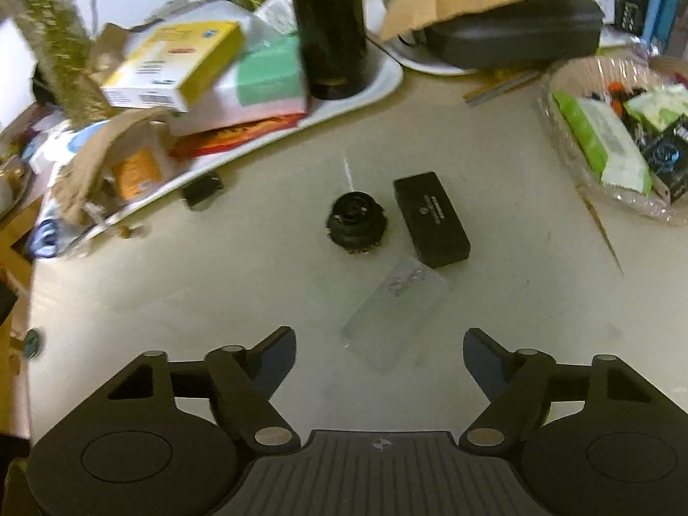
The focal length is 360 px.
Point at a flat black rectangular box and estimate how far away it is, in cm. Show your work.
Location: (430, 219)
Endpoints: (407, 228), (455, 211)
Size in the image = sqrt((455 - 407)^2 + (228 - 211)^2) = 51 px
True size: about 3.3 cm
Distance from the camera = focal length * true size / size in the image = 360 * 3.3 / 51 = 23.3 cm
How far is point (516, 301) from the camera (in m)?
0.212
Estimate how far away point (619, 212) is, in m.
0.238
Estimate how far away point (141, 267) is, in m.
0.250
